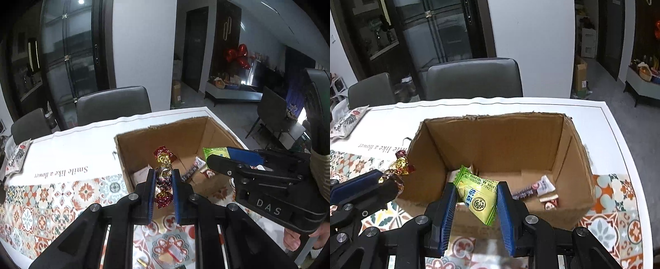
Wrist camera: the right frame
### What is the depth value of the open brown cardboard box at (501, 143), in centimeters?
29.7 centimeters.

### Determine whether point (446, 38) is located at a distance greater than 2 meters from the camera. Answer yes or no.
No.

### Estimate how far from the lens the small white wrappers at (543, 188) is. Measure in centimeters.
29.7 centimeters.

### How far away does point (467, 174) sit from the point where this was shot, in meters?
0.124 meters.

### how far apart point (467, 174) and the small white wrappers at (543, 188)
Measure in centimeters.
21.6 centimeters.

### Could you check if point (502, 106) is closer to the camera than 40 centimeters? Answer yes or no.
No.

